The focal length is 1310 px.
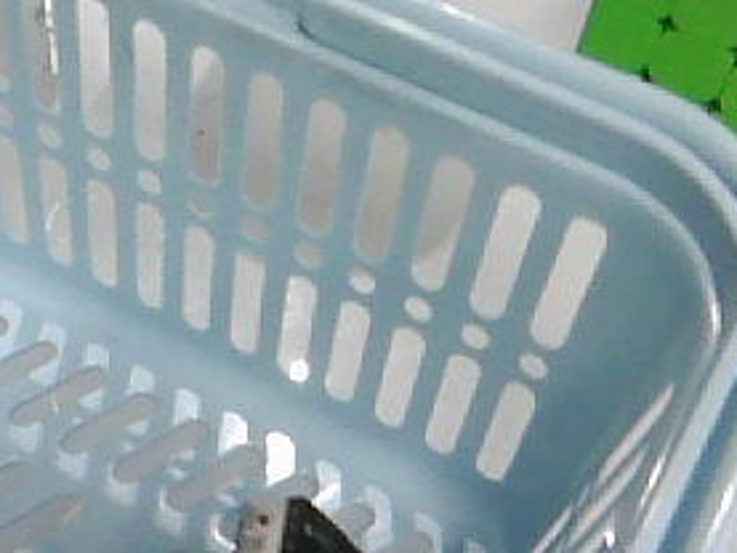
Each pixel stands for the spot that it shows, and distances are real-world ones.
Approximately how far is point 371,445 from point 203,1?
17.4 centimetres

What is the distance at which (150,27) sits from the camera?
372 mm

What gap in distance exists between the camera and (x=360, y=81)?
341 mm

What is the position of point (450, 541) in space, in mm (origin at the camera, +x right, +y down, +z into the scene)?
(28, 90, 445)

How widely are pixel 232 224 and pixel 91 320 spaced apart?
0.10 metres

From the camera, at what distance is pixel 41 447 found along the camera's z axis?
0.45m

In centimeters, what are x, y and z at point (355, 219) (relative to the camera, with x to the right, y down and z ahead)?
(-0.4, -1.6, 37.8)

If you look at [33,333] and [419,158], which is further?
[33,333]

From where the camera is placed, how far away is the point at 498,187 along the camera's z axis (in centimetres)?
34.2

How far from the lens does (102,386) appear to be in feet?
1.52

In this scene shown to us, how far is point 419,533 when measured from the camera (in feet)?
1.46

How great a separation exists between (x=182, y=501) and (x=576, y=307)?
154 mm

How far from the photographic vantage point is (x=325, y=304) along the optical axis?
1.353 feet

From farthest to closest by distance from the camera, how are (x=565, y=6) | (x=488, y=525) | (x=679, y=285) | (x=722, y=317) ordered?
(x=565, y=6) > (x=488, y=525) > (x=679, y=285) > (x=722, y=317)

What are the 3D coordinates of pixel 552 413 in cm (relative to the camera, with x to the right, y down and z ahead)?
(5.4, 4.1, 39.3)

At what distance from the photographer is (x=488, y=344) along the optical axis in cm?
38.9

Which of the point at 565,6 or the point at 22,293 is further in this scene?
the point at 565,6

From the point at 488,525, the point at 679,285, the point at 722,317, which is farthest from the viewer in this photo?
the point at 488,525

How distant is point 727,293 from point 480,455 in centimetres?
14.7

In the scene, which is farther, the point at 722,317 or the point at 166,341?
the point at 166,341

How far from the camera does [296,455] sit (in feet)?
1.50

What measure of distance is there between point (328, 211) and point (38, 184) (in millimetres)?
110
